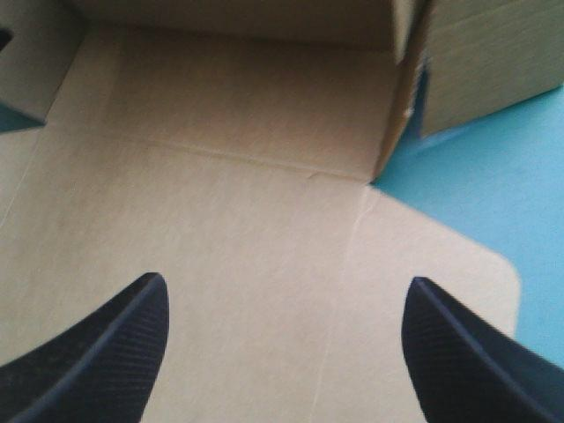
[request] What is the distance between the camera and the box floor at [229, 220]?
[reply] 30.2 cm
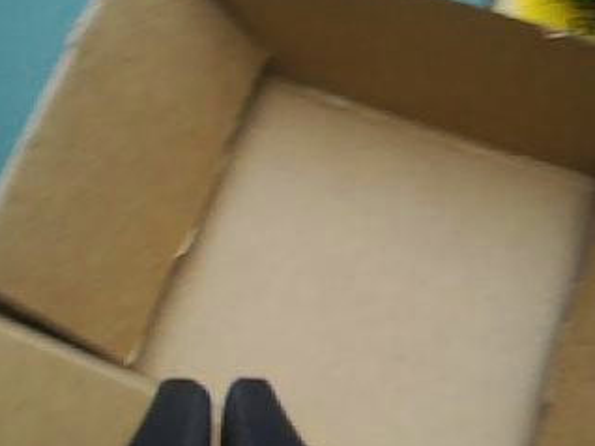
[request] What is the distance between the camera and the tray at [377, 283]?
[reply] 45.0 cm
